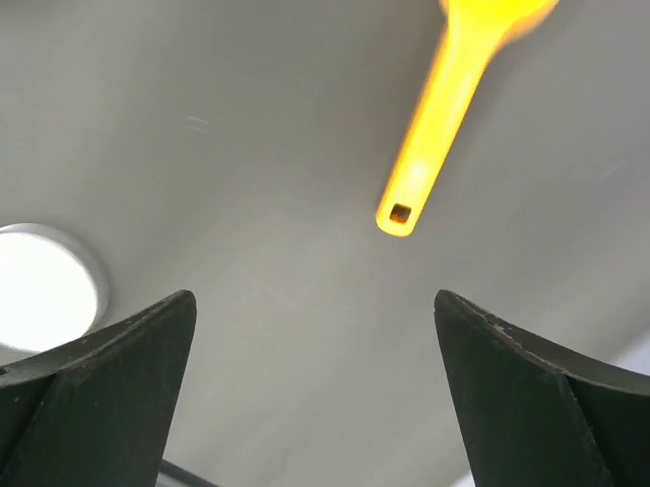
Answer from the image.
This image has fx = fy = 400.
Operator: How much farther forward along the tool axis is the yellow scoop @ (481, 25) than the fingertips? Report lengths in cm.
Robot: 12.2 centimetres
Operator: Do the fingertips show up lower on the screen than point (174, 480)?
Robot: no
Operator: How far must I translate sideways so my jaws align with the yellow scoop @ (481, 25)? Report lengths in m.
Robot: 0.079 metres to the right
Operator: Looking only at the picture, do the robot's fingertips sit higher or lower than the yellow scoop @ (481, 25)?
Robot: lower
